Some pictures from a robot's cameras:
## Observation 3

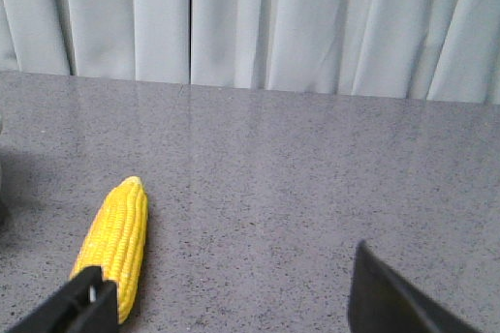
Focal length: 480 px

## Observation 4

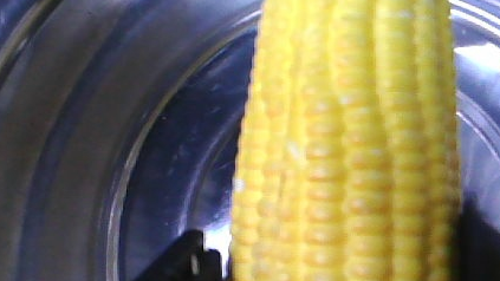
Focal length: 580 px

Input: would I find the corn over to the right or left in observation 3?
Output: left
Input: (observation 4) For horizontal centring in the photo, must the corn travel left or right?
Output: left
